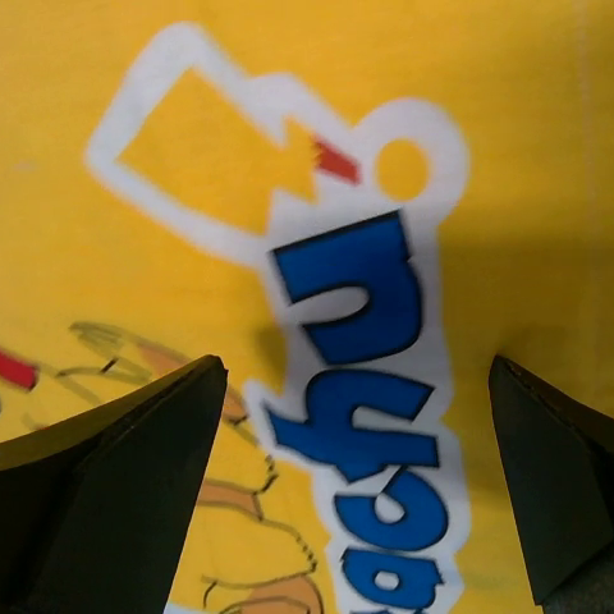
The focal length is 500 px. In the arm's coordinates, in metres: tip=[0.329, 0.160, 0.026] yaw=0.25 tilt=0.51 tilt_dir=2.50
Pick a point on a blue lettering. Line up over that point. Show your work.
Blue lettering: pixel (366, 385)
Spot straight below the gripper: (369, 351)
Gap right in the picture ≈ -0.001 m
Gap up in the picture ≈ -0.013 m
Picture right, in the arm's axes = (cos(yaw), sin(yaw)) = (cos(0.25), sin(0.25)) = (0.969, 0.247)
Picture up, in the arm's axes = (-sin(yaw), cos(yaw)) = (-0.247, 0.969)
Move = gap right × picture right + gap up × picture up = -0.001 × (0.969, 0.247) + (-0.013) × (-0.247, 0.969) = (0.002, -0.013) m
New position = tip + move = (0.329, 0.160) + (0.002, -0.013) = (0.331, 0.147) m
Distance to move = √(0.002² + (-0.013)²) = 0.013 m
Lined up already (within 0.02 m)? 0.013 < 0.02, so yes
